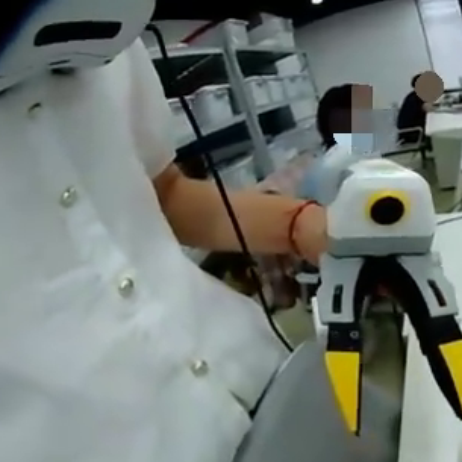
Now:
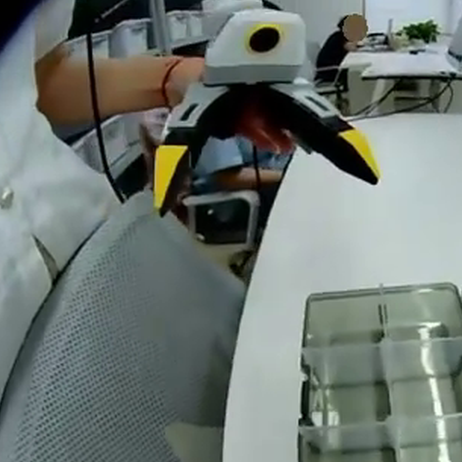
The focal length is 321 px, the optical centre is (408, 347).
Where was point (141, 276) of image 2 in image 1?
[323, 413]
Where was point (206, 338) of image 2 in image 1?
[373, 454]
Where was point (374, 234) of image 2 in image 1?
out of view
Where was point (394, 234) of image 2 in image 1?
out of view
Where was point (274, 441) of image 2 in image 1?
out of view
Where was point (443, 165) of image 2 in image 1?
out of view
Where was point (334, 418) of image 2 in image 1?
out of view
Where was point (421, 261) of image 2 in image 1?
out of view
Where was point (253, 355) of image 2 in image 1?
out of view
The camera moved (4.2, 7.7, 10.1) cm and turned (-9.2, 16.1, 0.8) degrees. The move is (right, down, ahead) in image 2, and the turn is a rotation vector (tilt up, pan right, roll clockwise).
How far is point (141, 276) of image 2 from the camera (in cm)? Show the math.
Match in image 1: (323, 413)
Lens distortion: too large to triangulate
Depth ≈ 18.7 cm
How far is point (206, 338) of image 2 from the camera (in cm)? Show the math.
Match in image 1: (373, 454)
Lens distortion: too large to triangulate
Depth ≈ 25.0 cm
